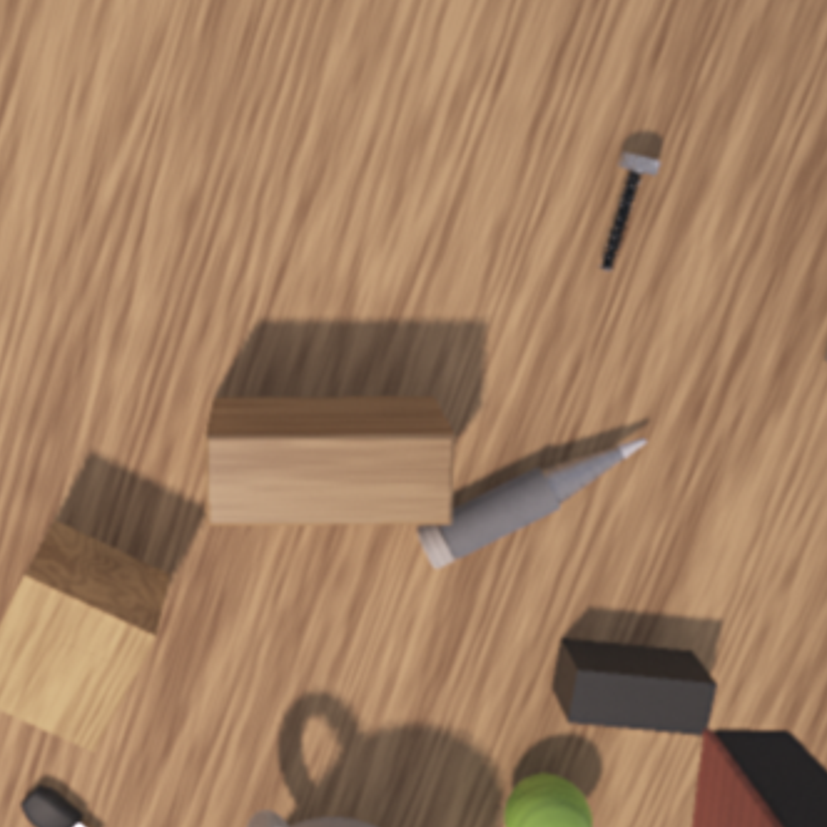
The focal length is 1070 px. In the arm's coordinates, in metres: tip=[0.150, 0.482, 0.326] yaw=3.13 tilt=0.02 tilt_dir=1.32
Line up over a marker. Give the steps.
Marker: pixel (516, 504)
Where the gripper would land: (268, 313)
Gap right in the image ≈ 0.097 m
Gap up in the image ≈ -0.067 m
Image right, in the arm's axes = (cos(yaw), sin(yaw)) = (cos(3.13), sin(3.13)) = (-1.000, 0.012)
Image up, in the arm's axes = (-sin(yaw), cos(yaw)) = (-0.012, -1.000)
Move = gap right × image right + gap up × image up = 0.097 × (-1.000, 0.012) + (-0.067) × (-0.012, -1.000) = (-0.096, 0.068) m
New position = tip + move = (0.150, 0.482) + (-0.096, 0.068) = (0.054, 0.550) m
Length of the move = √((-0.096)² + 0.068²) = 0.118 m
Already lined up (within 0.02 m)? 0.118 ≥ 0.02, so no
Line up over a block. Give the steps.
Block: pixel (327, 462)
Where the gripper would land: (268, 313)
Gap right in the image ≈ 0.022 m
Gap up in the image ≈ -0.041 m
Image right, in the arm's axes = (cos(yaw), sin(yaw)) = (cos(3.13), sin(3.13)) = (-1.000, 0.012)
Image up, in the arm's axes = (-sin(yaw), cos(yaw)) = (-0.012, -1.000)
Move = gap right × image right + gap up × image up = 0.022 × (-1.000, 0.012) + (-0.041) × (-0.012, -1.000) = (-0.022, 0.041) m
New position = tip + move = (0.150, 0.482) + (-0.022, 0.041) = (0.128, 0.523) m
Length of the move = √((-0.022)² + 0.041²) = 0.047 m
Already lined up (within 0.02 m)? 0.047 ≥ 0.02, so no
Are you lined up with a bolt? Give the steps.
Bolt: pixel (623, 210)
Where the gripper would land: (268, 313)
Gap right in the image ≈ 0.128 m
Gap up in the image ≈ 0.044 m
Image right, in the arm's axes = (cos(yaw), sin(yaw)) = (cos(3.13), sin(3.13)) = (-1.000, 0.012)
Image up, in the arm's axes = (-sin(yaw), cos(yaw)) = (-0.012, -1.000)
Move = gap right × image right + gap up × image up = 0.128 × (-1.000, 0.012) + 0.044 × (-0.012, -1.000) = (-0.129, -0.042) m
New position = tip + move = (0.150, 0.482) + (-0.129, -0.042) = (0.021, 0.440) m
Length of the move = √((-0.129)² + (-0.042)²) = 0.136 m
Lined up (within 0.02 m)? 0.136 ≥ 0.02, so no
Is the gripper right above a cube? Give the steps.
Cube: pixel (73, 636)
Where the gripper would land: (268, 313)
Gap right in the image ≈ -0.064 m
Gap up in the image ≈ -0.109 m
Image right, in the arm's axes = (cos(yaw), sin(yaw)) = (cos(3.13), sin(3.13)) = (-1.000, 0.012)
Image up, in the arm's axes = (-sin(yaw), cos(yaw)) = (-0.012, -1.000)
Move = gap right × image right + gap up × image up = -0.064 × (-1.000, 0.012) + (-0.109) × (-0.012, -1.000) = (0.065, 0.108) m
New position = tip + move = (0.150, 0.482) + (0.065, 0.108) = (0.215, 0.590) m
Length of the move = √(0.065² + 0.108²) = 0.126 m
Lined up (within 0.02 m)? 0.126 ≥ 0.02, so no
